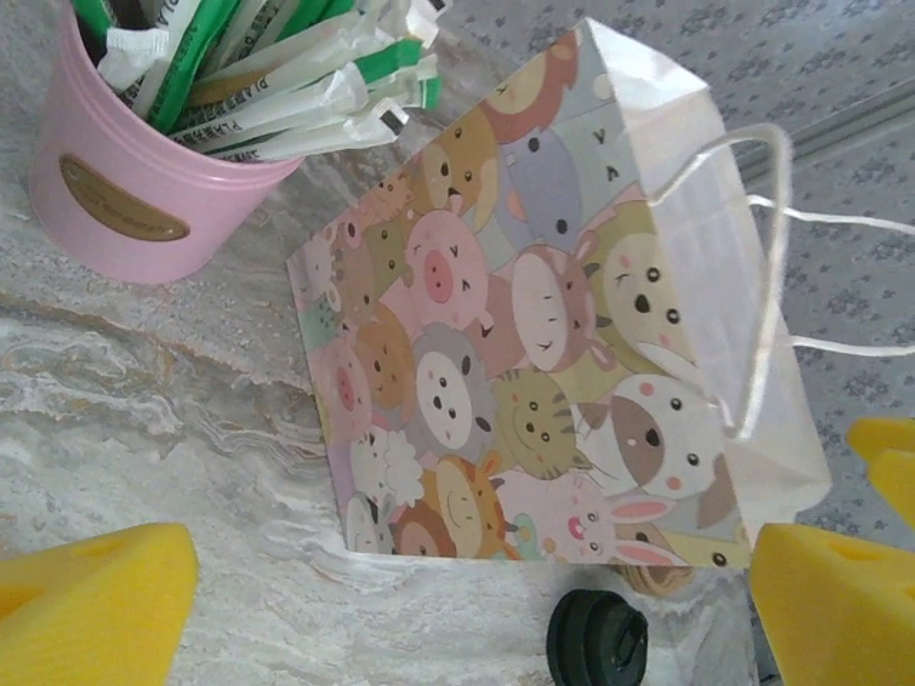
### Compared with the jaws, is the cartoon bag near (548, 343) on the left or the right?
Right for the cartoon bag near (548, 343).

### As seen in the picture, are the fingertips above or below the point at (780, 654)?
In the picture, the fingertips are above the point at (780, 654).

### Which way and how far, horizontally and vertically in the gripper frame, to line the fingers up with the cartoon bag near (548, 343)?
You'd move 1.3 inches right and 1.3 inches down.

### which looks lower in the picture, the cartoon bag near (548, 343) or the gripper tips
In the picture, the gripper tips appear lower than the cartoon bag near (548, 343).

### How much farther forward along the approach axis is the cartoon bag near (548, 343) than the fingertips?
About 5.9 inches, forward only.

